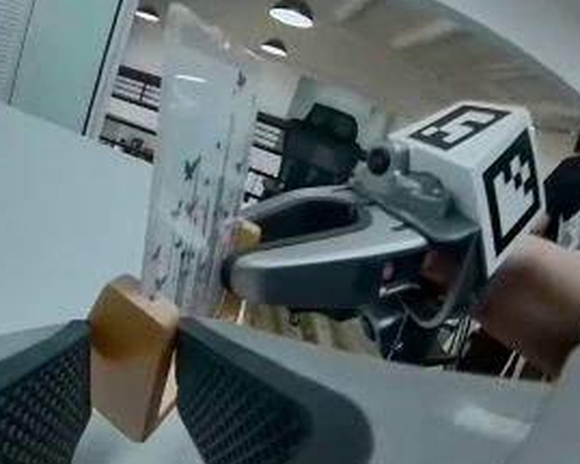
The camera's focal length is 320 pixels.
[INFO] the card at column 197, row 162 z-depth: 10.8 cm
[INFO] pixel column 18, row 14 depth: 75.8 cm
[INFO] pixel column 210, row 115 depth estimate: 10.8 cm
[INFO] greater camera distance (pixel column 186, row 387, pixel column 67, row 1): pixel column 67, row 1
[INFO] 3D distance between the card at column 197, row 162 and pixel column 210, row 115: 1.8 cm
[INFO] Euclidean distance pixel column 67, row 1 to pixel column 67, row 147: 108.4 cm
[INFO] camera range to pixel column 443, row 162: 20.2 cm
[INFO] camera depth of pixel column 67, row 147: 68.1 cm
